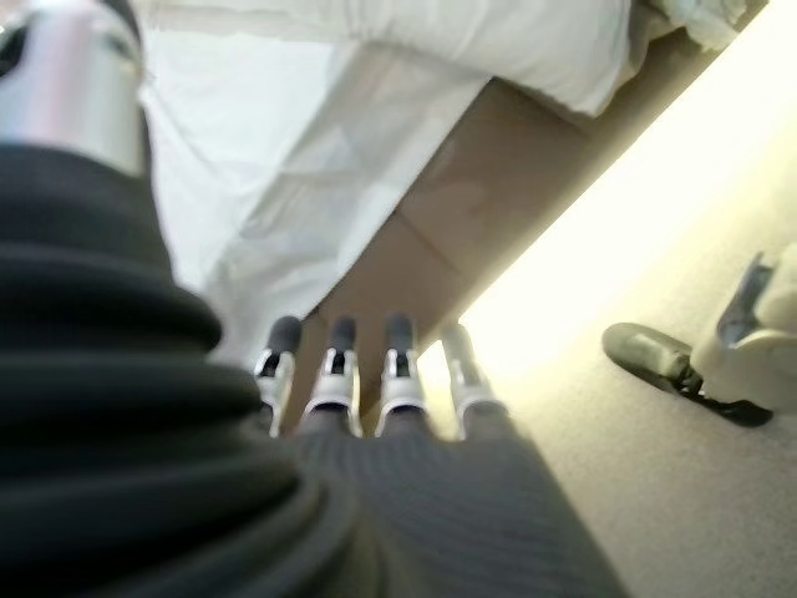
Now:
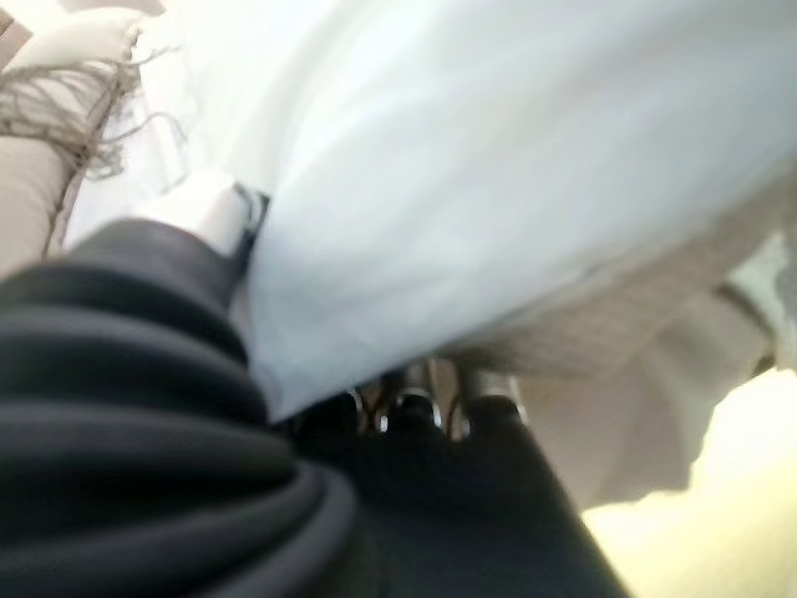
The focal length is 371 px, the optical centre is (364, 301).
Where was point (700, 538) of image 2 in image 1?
[725, 250]
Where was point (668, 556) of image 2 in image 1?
[695, 277]
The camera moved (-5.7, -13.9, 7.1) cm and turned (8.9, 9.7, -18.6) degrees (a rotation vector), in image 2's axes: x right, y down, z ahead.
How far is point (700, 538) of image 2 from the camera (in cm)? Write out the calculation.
Match in image 1: (725, 250)
Lens distortion: too large to triangulate
Depth by eye ≈ 42.4 cm
